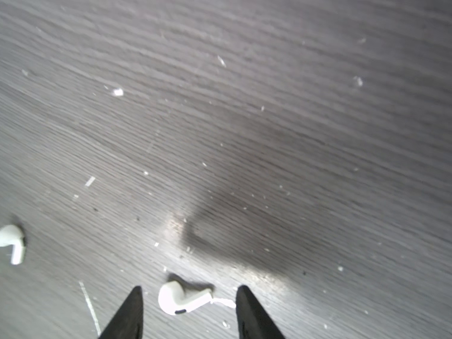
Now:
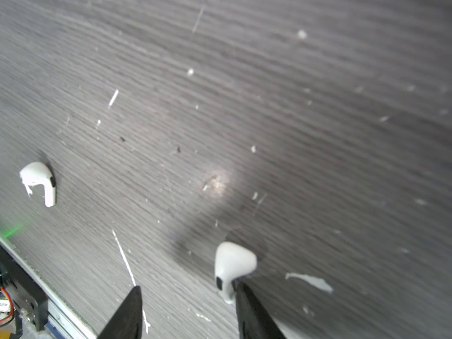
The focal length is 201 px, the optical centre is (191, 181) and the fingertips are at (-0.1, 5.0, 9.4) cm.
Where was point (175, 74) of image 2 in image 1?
[136, 173]
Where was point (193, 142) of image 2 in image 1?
[148, 214]
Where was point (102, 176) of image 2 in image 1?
[75, 237]
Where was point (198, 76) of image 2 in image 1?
[151, 176]
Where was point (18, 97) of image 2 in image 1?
out of view
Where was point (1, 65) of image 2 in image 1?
out of view
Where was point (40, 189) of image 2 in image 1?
[8, 248]
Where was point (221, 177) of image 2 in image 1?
[167, 237]
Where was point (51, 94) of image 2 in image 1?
[33, 172]
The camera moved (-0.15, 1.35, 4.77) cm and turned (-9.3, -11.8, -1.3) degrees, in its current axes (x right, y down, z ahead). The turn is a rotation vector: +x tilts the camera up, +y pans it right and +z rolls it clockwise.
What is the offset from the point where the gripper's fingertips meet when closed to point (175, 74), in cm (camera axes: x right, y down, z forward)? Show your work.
Match in image 1: (136, 173)
Lens distortion: small, but non-square pixels can throw off triangulation
Estimated depth ≈ 7.9 cm
Right of the camera ≈ -0.6 cm
Down from the camera ≈ -3.9 cm
From the fingertips = (right, down, depth) - fingertips = (-0.6, -3.9, 7.9) - (-0.1, 5.0, 9.4) = (-0.5, -8.9, -1.5) cm
Is that point where the fingertips would close? no
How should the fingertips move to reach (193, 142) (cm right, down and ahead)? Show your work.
Match in image 1: (148, 214)
Lens distortion: small, but non-square pixels can throw off triangulation
Estimated depth ≈ 8.4 cm
Right of the camera = (x - centre x) * depth / focal length = (193 - 191) * 8.4 / 201 = 0.1 cm
Down from the camera = (y - centre y) * depth / focal length = (142 - 181) * 8.4 / 201 = -1.6 cm
From the fingertips = (right, down, depth) - fingertips = (0.1, -1.6, 8.4) - (-0.1, 5.0, 9.4) = (0.2, -6.6, -1.0) cm
Is that point where the fingertips would close? no
